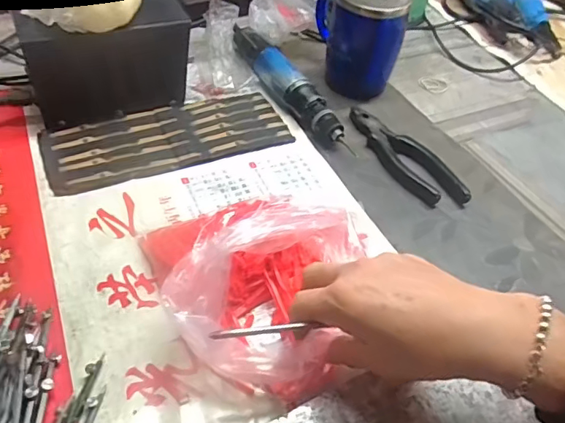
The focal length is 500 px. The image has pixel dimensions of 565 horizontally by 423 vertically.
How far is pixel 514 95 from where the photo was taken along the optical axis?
2.149 feet

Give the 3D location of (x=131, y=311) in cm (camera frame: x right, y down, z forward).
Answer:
(-11.5, 7.6, 38.0)

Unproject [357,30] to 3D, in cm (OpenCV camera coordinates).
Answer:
(8.5, -20.7, 57.0)

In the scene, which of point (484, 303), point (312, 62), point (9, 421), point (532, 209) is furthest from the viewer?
point (312, 62)

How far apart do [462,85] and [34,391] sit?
58.8 cm

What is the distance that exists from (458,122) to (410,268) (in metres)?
0.357

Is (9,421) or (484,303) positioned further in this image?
(9,421)

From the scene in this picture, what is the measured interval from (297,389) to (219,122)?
31.8 centimetres

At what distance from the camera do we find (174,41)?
51.3cm

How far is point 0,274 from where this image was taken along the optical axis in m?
0.392

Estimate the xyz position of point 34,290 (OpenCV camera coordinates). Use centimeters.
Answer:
(-18.9, 6.0, 38.2)

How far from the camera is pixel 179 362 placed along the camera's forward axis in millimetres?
351

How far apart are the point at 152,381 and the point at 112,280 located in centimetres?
9.5

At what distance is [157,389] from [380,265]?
0.172m

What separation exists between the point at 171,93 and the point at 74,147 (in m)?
0.121

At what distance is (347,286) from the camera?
11.53 inches

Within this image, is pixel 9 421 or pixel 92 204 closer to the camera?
pixel 9 421

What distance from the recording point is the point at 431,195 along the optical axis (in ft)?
1.609

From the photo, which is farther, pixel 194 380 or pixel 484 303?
pixel 194 380

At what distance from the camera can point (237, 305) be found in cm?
38.0

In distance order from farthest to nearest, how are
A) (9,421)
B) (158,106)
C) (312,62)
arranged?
(312,62) > (158,106) > (9,421)

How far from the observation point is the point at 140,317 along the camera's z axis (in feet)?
1.235

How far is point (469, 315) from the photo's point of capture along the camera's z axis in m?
0.264
